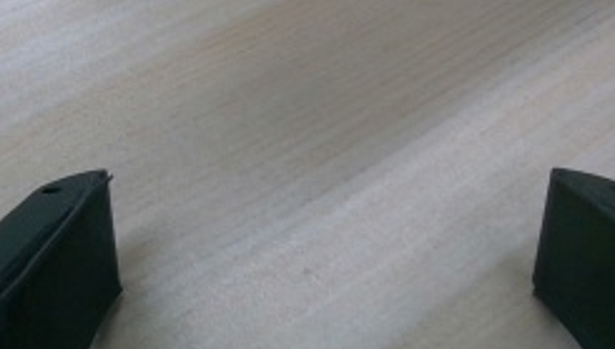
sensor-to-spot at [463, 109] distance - 12.6 cm
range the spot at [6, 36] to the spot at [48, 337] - 9.3 cm
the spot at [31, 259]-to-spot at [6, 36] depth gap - 6.6 cm
